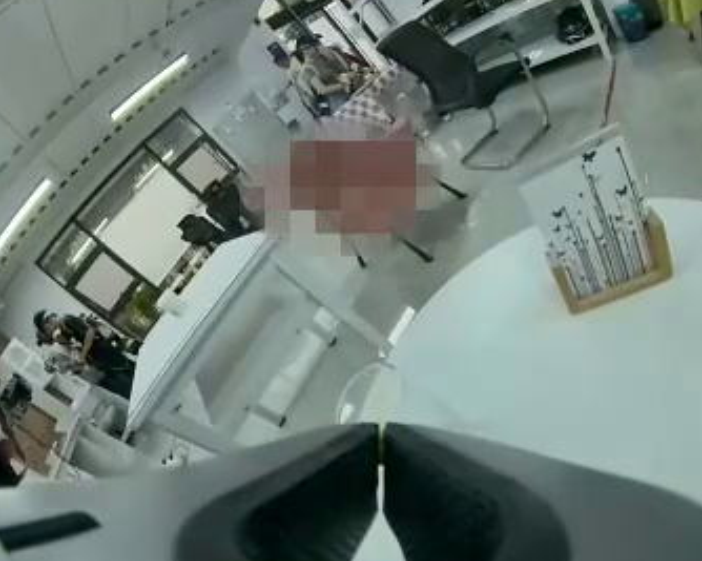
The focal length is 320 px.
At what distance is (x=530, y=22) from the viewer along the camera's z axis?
2009 millimetres

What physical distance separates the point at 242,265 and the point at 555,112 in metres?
1.999

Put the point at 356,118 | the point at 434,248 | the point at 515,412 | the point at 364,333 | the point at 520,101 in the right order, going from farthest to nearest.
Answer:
the point at 356,118 > the point at 520,101 > the point at 434,248 > the point at 364,333 > the point at 515,412

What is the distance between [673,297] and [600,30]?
100.09 inches

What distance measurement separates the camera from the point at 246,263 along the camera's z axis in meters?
0.758

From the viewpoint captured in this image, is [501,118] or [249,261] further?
[501,118]

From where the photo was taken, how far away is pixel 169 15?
8.454ft

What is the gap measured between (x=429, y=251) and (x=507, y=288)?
4.338 feet

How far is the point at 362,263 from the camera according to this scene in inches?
80.07

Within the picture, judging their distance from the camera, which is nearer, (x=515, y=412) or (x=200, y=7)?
(x=515, y=412)

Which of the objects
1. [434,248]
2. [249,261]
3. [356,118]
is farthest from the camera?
[356,118]

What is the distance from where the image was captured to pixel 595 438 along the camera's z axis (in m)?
0.182

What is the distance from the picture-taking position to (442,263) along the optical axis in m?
1.489

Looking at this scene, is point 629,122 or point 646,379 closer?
point 646,379

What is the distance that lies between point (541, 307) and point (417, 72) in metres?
1.826

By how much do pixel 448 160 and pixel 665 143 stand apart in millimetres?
1431

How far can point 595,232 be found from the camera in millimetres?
210

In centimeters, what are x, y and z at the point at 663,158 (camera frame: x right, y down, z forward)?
(122.5, -47.7, 86.5)

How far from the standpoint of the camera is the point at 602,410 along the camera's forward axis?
0.189 m

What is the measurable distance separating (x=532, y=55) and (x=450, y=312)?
107.55 inches

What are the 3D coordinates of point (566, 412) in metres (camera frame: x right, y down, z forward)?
(0.168, 0.107, 0.209)

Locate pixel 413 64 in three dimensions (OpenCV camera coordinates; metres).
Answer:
(0.329, -1.210, 1.532)

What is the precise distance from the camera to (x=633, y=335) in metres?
0.200
